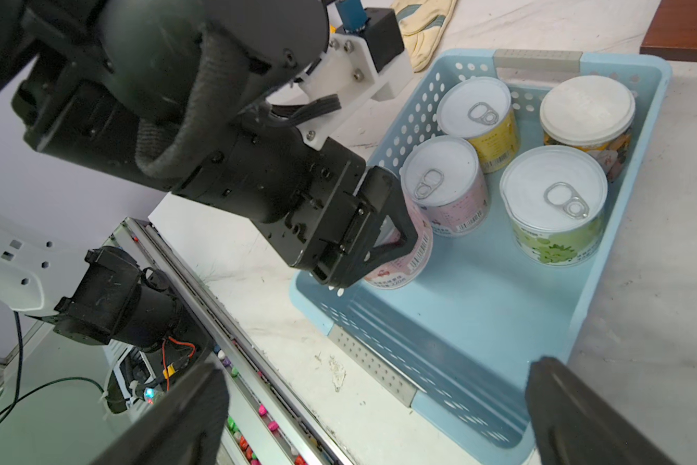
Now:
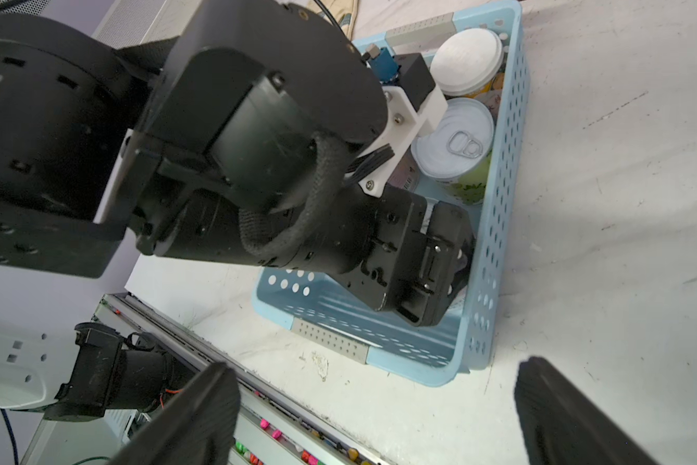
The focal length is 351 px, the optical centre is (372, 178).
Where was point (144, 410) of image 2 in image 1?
[142, 349]
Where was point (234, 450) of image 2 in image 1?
[225, 428]
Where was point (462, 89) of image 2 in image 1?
[576, 140]
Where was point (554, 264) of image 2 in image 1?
[633, 363]
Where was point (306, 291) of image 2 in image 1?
[340, 292]
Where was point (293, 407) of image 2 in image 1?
[296, 404]
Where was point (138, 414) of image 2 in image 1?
[135, 350]
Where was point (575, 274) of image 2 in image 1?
[658, 385]
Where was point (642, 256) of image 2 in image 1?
out of view
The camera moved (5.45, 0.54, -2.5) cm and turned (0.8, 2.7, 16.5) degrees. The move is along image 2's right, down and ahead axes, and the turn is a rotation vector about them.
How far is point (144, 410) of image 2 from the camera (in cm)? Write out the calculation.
In image 1: (142, 349)
Lens distortion: small, but non-square pixels can throw off triangulation
Estimated depth ≈ 45.1 cm
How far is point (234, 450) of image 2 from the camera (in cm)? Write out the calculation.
In image 1: (225, 428)
Lens distortion: small, but non-square pixels can throw off triangulation
Estimated depth ≈ 37.5 cm
